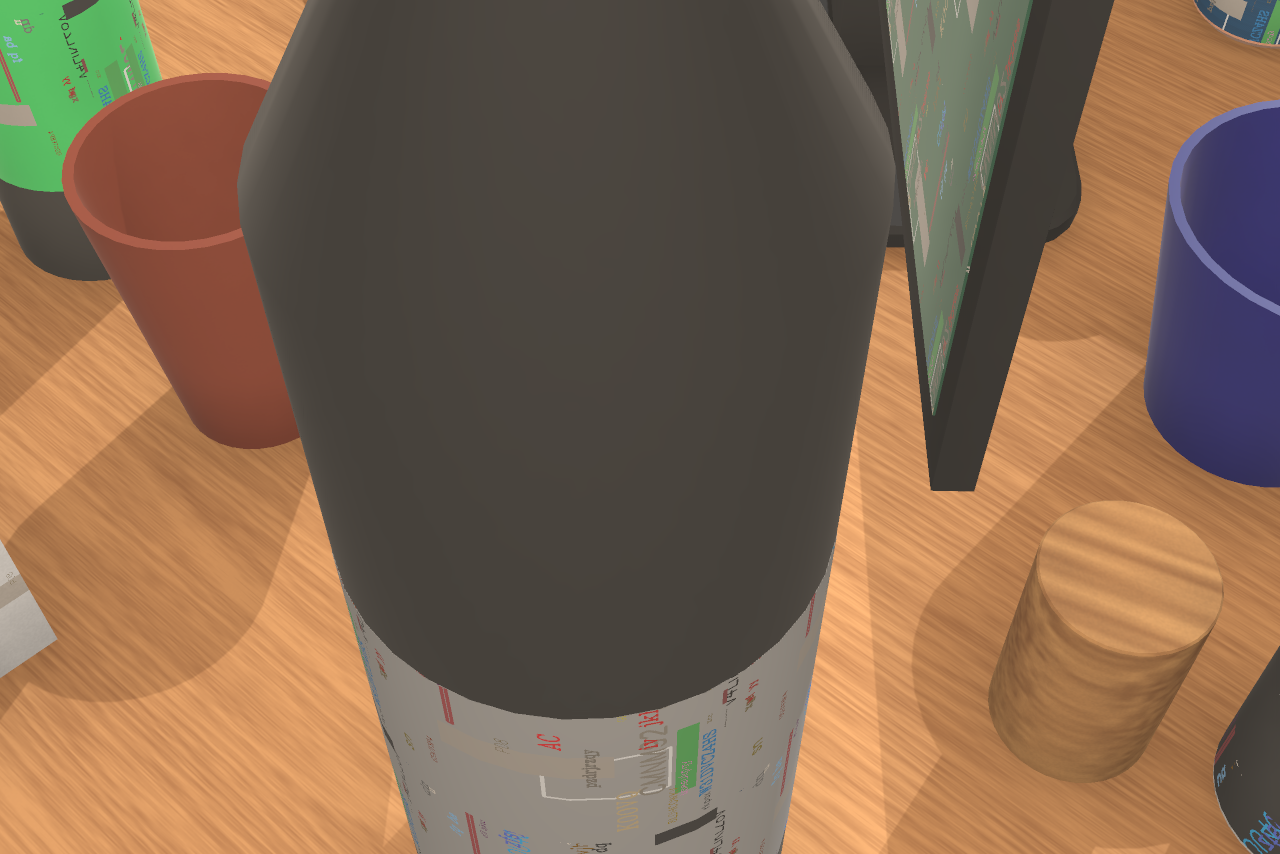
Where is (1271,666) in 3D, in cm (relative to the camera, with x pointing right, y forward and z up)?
(14.8, 37.1, -5.6)

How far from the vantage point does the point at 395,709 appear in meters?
0.28

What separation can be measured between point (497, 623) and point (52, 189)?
31.8 cm

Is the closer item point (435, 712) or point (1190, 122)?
point (435, 712)

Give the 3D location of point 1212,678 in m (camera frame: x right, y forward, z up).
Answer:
(0.154, 0.426, -0.068)

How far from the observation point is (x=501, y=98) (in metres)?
0.17

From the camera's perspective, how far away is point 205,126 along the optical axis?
442 mm

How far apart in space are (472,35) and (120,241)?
25.1cm

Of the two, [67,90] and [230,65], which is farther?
[230,65]

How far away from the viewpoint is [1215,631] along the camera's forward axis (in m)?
0.43

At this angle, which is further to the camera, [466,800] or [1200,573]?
[1200,573]

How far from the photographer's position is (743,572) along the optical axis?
0.23 metres

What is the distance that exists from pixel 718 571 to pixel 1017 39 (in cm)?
8.6

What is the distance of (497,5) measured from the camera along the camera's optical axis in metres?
0.17

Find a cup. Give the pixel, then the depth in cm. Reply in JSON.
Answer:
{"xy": [192, 288], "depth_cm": 40.6}

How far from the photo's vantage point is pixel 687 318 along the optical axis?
0.18 m

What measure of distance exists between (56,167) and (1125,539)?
32.5cm

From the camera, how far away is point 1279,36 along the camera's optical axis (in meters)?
0.58
